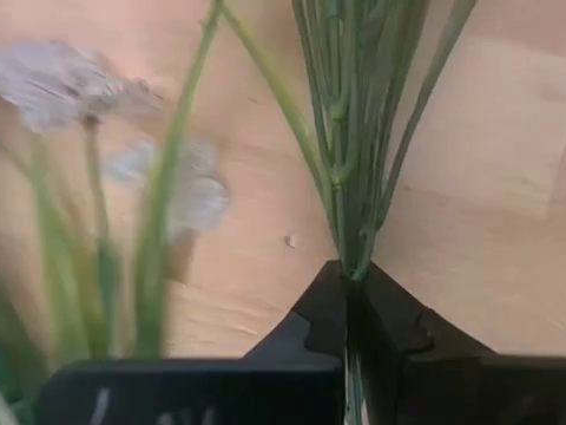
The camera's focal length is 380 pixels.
The 3D distance between the spot at (74, 87) and the spot at (547, 117) comes to 13.9 centimeters.
The depth of the spot at (74, 87) is 12.1 centimeters.
Seen from the camera, the spot at (547, 117) lies at a depth of 9.8 centimeters.
Comparing the spot at (420, 337) and the spot at (39, 327), the more distant object is the spot at (39, 327).
Of the spot at (282, 151) and the spot at (422, 325), the camera is farther from the spot at (282, 151).
Relative to the camera, the spot at (441, 203) sits at a depth of 10.6 centimeters.
